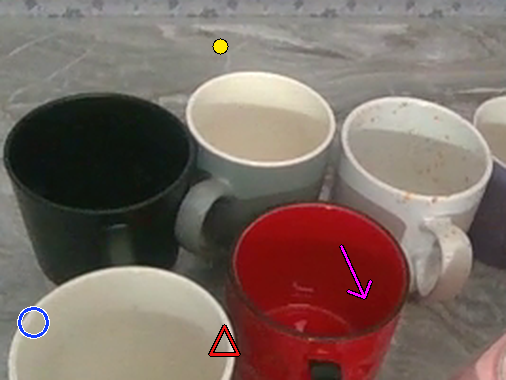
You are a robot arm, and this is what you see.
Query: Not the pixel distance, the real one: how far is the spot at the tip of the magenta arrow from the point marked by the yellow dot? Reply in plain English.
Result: Best guess: 12.2 inches.
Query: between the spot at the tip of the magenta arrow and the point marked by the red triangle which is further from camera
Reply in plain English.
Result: I think the spot at the tip of the magenta arrow.
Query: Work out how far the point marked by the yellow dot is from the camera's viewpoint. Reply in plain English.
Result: About 25.4 inches from the camera.
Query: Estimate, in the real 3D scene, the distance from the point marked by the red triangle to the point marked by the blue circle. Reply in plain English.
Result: Estimated: 2.9 inches.
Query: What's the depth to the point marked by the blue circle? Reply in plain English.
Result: Roughly 12.1 inches.
